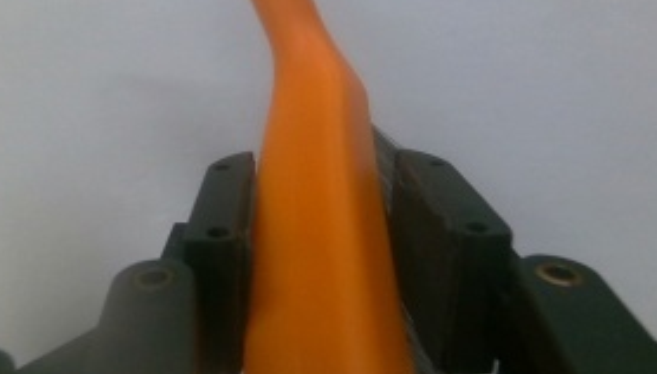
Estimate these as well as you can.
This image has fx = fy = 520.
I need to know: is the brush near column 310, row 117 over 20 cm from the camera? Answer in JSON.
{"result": false}
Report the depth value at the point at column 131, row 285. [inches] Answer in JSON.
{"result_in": 2.6}
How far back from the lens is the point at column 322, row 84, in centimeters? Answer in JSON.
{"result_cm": 12.1}
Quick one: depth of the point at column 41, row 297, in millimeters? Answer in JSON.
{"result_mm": 141}
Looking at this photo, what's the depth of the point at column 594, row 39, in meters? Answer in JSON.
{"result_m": 0.242}
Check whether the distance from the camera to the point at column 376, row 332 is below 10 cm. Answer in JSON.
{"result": true}
